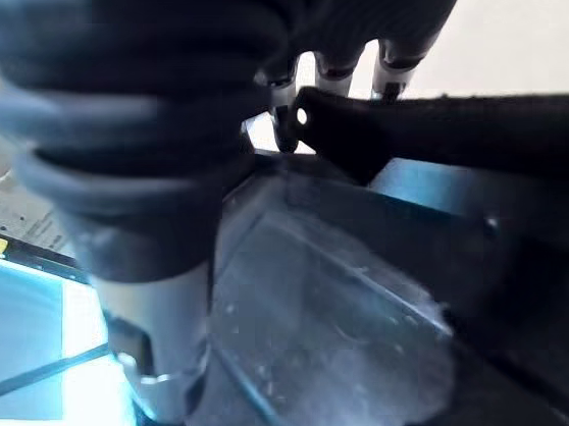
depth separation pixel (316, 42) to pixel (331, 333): 6.7 centimeters
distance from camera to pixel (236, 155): 6.1 centimeters
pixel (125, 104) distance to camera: 4.4 centimeters
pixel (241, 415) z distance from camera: 12.5 centimeters
